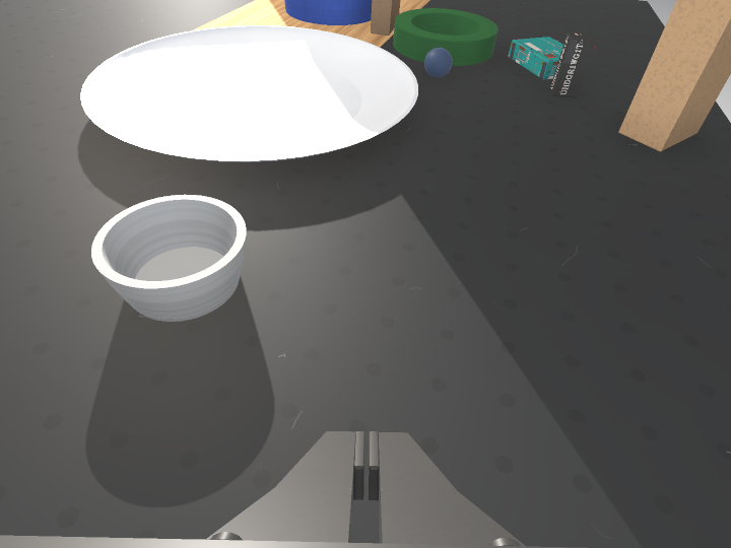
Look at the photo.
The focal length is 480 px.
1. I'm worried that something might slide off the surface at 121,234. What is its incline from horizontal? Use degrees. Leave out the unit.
79
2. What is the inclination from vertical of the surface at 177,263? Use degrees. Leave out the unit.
90
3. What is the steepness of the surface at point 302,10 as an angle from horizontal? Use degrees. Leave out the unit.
87
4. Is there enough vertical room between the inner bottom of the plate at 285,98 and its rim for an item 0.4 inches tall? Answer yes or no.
Yes.
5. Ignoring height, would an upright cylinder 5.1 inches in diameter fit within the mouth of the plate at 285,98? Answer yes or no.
Yes.
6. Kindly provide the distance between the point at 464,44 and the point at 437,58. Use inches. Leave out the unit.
2.1
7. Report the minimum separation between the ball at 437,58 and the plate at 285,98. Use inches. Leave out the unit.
1.1
